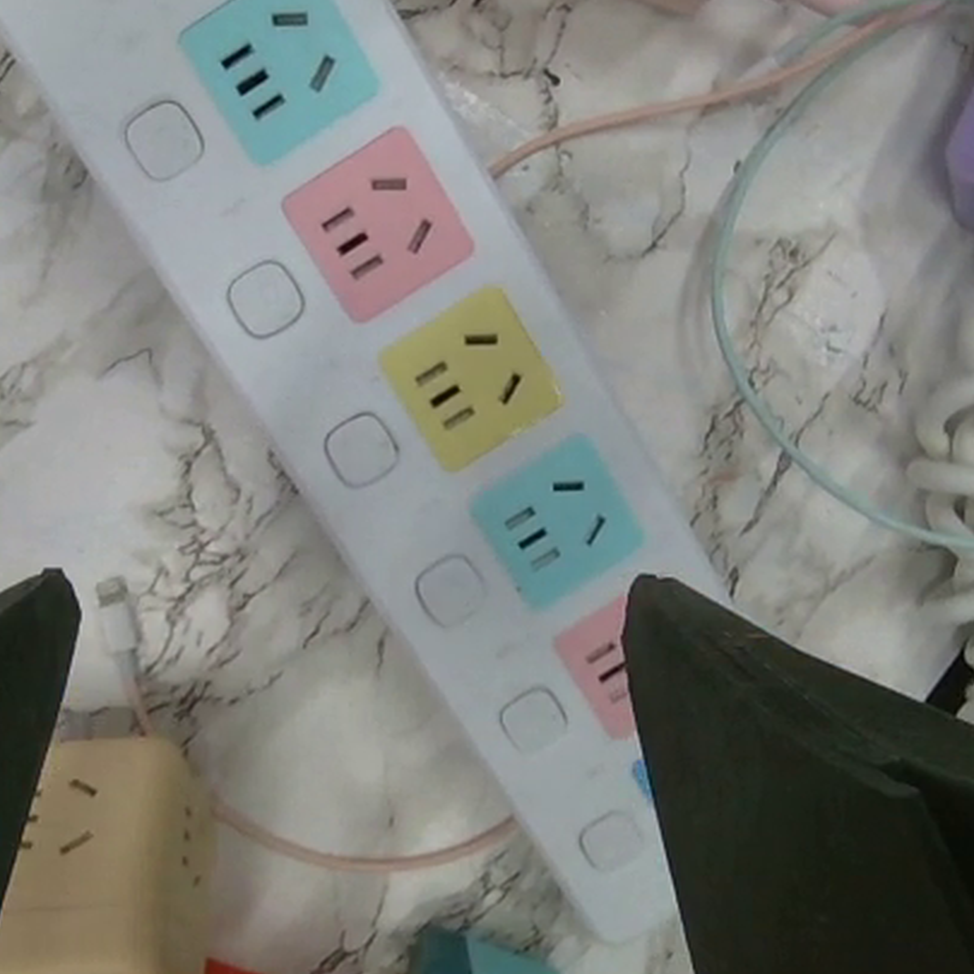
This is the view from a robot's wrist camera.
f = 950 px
### Suppose the left side of the image were blacked out. Would the white adapter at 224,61 be hidden?
yes

### To centre the beige cube at 102,939 in view, should the wrist camera pan right or left?
left

### Sliding a ruler held flat across the picture from its top edge downward, which of the beige cube at 102,939 or the white adapter does the ruler reach first?
the white adapter

### Reading the photo left to right like a line of English text, do you come to the white adapter before or after the photo's centre?
before

### Suppose you tipped the photo onto its side so its top edge faced right. Which of the beige cube at 102,939 or the white adapter would sit nearer the left edge?
the beige cube

